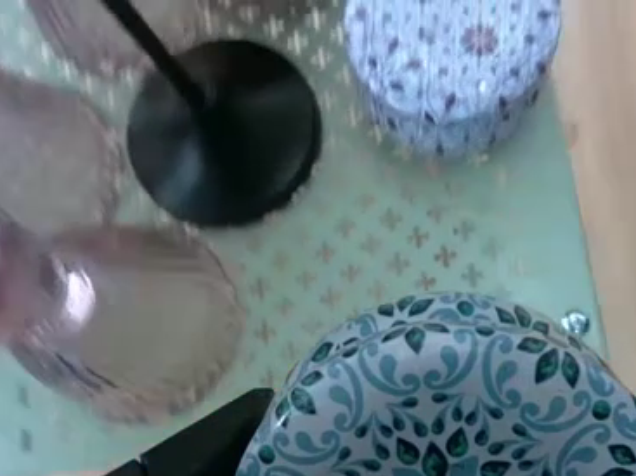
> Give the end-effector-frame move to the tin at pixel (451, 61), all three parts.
right: 0.007 meters, up: 0.069 meters, forward: 0.075 meters
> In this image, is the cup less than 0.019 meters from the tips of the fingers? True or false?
false
